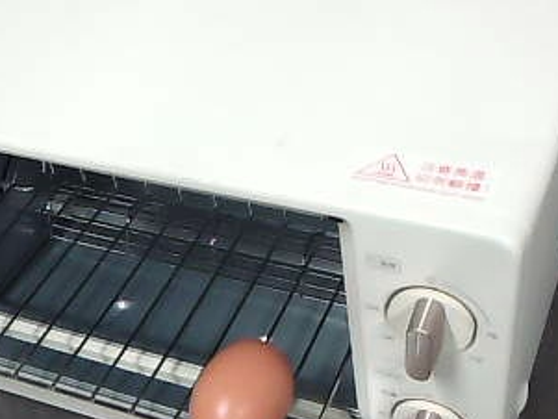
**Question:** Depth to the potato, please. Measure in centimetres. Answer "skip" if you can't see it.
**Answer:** skip

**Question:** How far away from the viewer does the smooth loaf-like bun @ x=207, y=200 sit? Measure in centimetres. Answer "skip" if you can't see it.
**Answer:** skip

**Question:** Give the pixel coordinates of an oven. Answer "skip" if you can't see it.
**Answer:** x=251, y=54

**Question:** If I'm looking through this camera, how far away is the spot at pixel x=525, y=369? Measure in centimetres.
**Answer:** 39.1 centimetres

**Question:** Locate the egg with one point. Answer "skip" if you can't see it.
**Answer:** x=243, y=399

